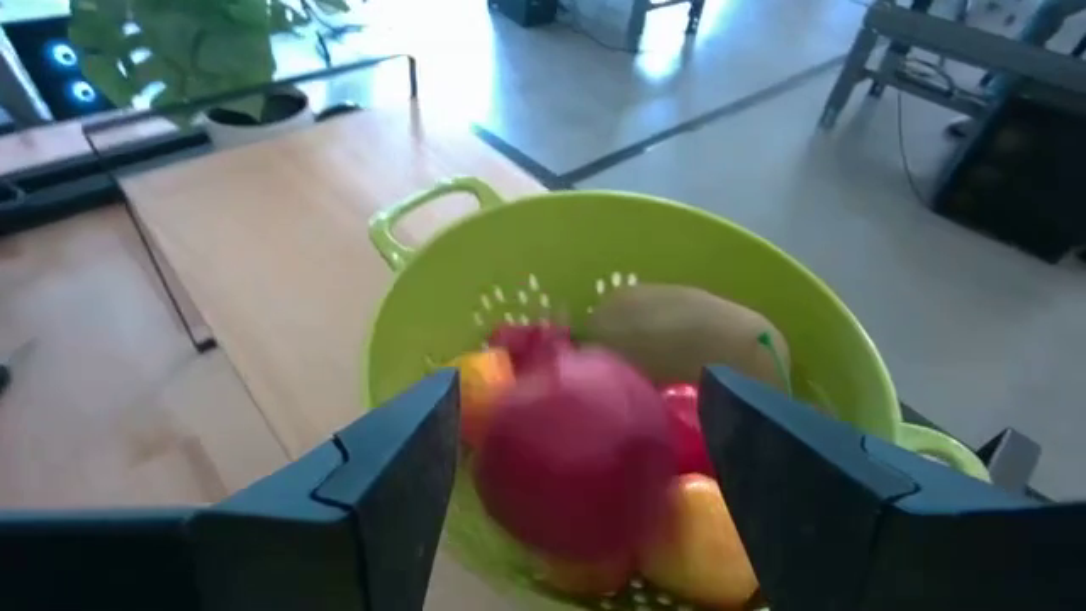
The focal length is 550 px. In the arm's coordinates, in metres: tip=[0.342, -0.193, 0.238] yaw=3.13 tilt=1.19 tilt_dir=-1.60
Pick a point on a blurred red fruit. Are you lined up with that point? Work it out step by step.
Blurred red fruit: at (577, 448)
Where the gripper would land, going straight down: (583, 444)
Gap right in the image ≈ -0.001 m
Gap up in the image ≈ -0.001 m
Image right, in the arm's axes = (cos(yaw), sin(yaw)) = (cos(3.13), sin(3.13)) = (-1.000, 0.012)
Image up, in the arm's axes = (-sin(yaw), cos(yaw)) = (-0.012, -1.000)
Move = gap right × image right + gap up × image up = -0.001 × (-1.000, 0.012) + (-0.001) × (-0.012, -1.000) = (0.001, 0.001) m
Goal = tip + move = (0.342, -0.193) + (0.001, 0.001) = (0.343, -0.192) m
Length of the move = √(0.001² + 0.001²) = 0.001 m
Lined up (within 0.02 m)? 0.001 < 0.02, so yes
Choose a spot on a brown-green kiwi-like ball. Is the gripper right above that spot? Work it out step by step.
Brown-green kiwi-like ball: at (679, 323)
Where the gripper would land, going straight down: (583, 444)
Gap right in the image ≈ 0.037 m
Gap up in the image ≈ 0.059 m
Image right, in the arm's axes = (cos(yaw), sin(yaw)) = (cos(3.13), sin(3.13)) = (-1.000, 0.012)
Image up, in the arm's axes = (-sin(yaw), cos(yaw)) = (-0.012, -1.000)
Move = gap right × image right + gap up × image up = 0.037 × (-1.000, 0.012) + 0.059 × (-0.012, -1.000) = (-0.038, -0.059) m
Goal = tip + move = (0.342, -0.193) + (-0.038, -0.059) = (0.304, -0.252) m
Length of the move = √((-0.038)² + (-0.059)²) = 0.070 m
Lined up (within 0.02 m)? 0.070 ≥ 0.02, so no
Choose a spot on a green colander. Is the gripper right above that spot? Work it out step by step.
Green colander: at (815, 364)
Where the gripper would land, going straight down: (583, 444)
Gap right in the image ≈ 0.085 m
Gap up in the image ≈ 0.055 m
Image right, in the arm's axes = (cos(yaw), sin(yaw)) = (cos(3.13), sin(3.13)) = (-1.000, 0.012)
Image up, in the arm's axes = (-sin(yaw), cos(yaw)) = (-0.012, -1.000)
Move = gap right × image right + gap up × image up = 0.085 × (-1.000, 0.012) + 0.055 × (-0.012, -1.000) = (-0.086, -0.054) m
Goal = tip + move = (0.342, -0.193) + (-0.086, -0.054) = (0.256, -0.247) m
Length of the move = √((-0.086)² + (-0.054)²) = 0.102 m
Lined up (within 0.02 m)? 0.102 ≥ 0.02, so no
